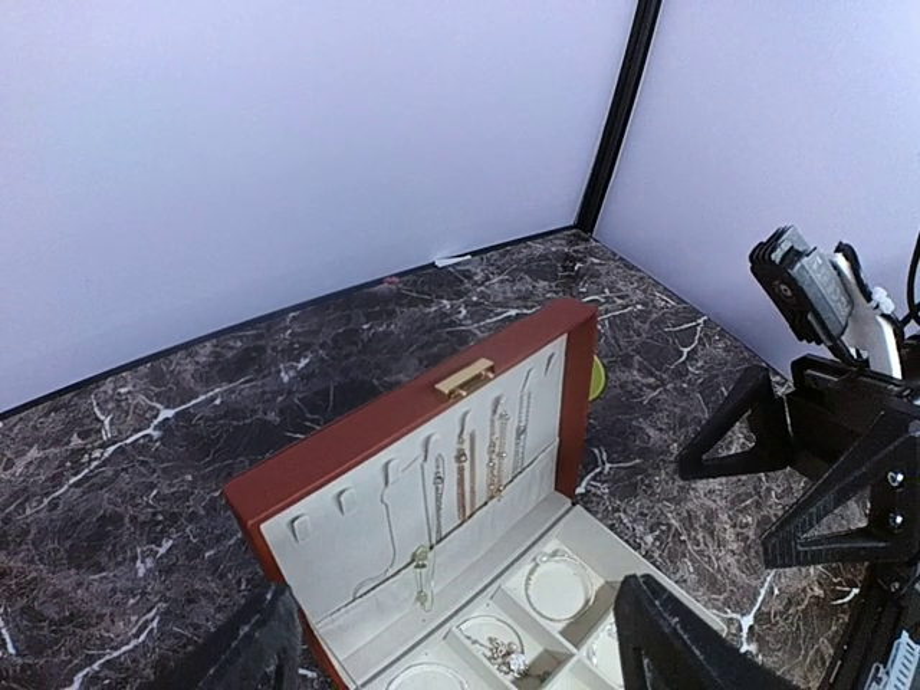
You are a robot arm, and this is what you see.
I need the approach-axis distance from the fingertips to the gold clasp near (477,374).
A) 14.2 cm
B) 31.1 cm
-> A
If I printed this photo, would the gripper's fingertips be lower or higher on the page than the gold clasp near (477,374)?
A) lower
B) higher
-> A
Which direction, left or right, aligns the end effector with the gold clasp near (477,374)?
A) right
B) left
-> A
